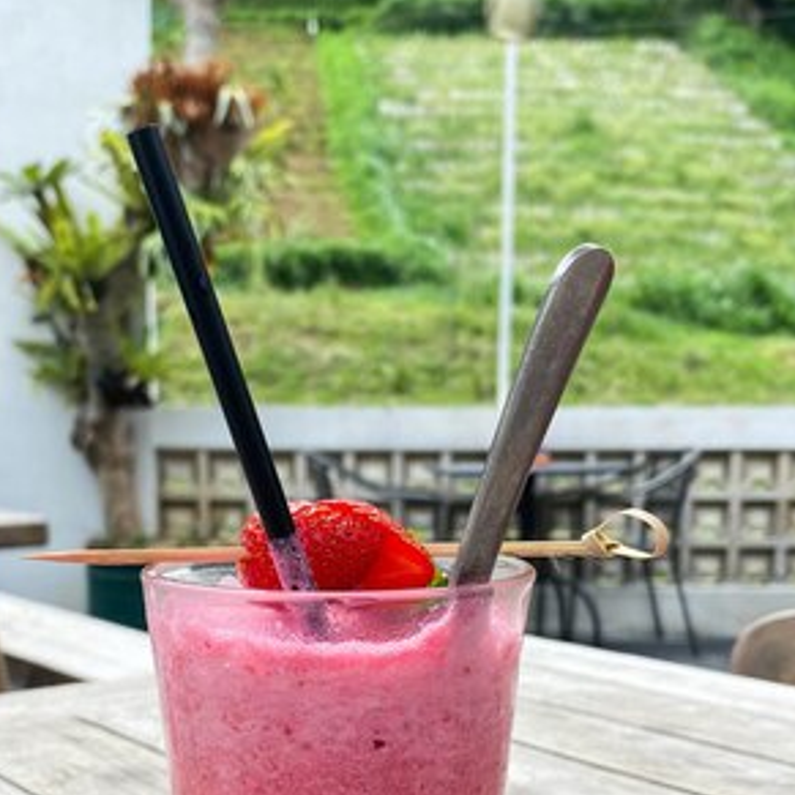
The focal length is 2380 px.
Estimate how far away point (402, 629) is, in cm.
52.3
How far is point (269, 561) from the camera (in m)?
0.55
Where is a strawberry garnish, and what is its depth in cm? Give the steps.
Pixel: (340, 547)
Edge pixels: (241, 542), (430, 555)
Size in pixels = sqrt((430 - 241)**2 + (555 - 542)**2) = 189 px
Real size ~ 4.3 cm
Distance from the camera = focal length * real size / size in pixels = 2380 * 4.3 / 189 = 54.1 cm
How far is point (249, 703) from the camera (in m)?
0.53
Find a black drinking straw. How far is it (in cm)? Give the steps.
Pixel: (222, 356)
Edge pixels: (140, 127), (299, 586)
Size in pixels = sqrt((299 - 140)**2 + (586 - 127)**2) = 486 px
Real size ~ 10.7 cm
Distance from the camera = focal length * real size / size in pixels = 2380 * 10.7 / 486 = 52.4 cm
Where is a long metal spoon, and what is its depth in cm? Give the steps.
Pixel: (534, 402)
Edge pixels: (463, 580), (596, 244)
Size in pixels = sqrt((596 - 463)**2 + (580 - 244)**2) = 361 px
Real size ~ 7.7 cm
Distance from the camera = focal length * real size / size in pixels = 2380 * 7.7 / 361 = 50.8 cm
